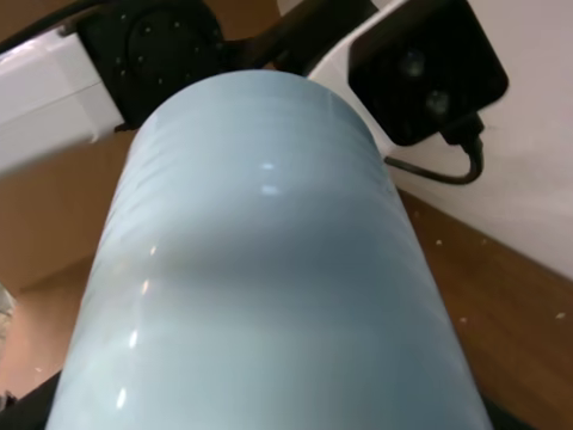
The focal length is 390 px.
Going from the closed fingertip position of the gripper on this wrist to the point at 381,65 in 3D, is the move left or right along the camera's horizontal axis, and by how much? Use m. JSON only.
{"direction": "right", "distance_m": 0.044}

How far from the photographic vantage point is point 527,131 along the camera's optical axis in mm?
462

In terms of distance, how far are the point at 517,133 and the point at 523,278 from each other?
180mm

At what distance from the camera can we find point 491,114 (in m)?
0.495

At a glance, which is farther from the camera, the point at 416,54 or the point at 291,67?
the point at 291,67

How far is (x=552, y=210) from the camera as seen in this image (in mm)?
483

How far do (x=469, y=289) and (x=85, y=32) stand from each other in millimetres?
508

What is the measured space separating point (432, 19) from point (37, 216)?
3.023ft

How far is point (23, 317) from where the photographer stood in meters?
0.777

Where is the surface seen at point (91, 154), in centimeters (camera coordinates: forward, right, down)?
(81.2, -42.8, -13.2)

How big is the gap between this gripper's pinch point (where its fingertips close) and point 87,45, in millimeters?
169

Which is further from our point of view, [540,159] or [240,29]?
[240,29]

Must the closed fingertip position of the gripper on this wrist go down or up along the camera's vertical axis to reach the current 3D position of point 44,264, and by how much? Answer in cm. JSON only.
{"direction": "down", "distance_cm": 8.4}

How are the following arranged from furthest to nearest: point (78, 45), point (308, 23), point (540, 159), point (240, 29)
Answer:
point (240, 29)
point (540, 159)
point (308, 23)
point (78, 45)

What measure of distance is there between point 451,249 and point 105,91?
52.6 centimetres

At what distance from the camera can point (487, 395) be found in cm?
40.2

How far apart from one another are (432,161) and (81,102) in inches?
22.11

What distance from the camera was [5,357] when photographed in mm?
681

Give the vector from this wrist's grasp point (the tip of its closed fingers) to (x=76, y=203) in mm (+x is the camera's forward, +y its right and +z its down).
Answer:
(750, -471, -60)

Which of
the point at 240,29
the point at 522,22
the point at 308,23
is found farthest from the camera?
the point at 240,29

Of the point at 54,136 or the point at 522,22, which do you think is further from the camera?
the point at 522,22

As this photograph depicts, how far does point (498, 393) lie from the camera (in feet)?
1.317

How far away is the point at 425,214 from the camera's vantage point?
0.666 metres

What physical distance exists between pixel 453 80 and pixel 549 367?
1.276 feet

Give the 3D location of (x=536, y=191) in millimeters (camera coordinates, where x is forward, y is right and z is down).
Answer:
(489, 297, -28)

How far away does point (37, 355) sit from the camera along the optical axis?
66.3 centimetres

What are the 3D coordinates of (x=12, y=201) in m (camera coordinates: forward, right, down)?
(0.788, -0.597, -0.030)
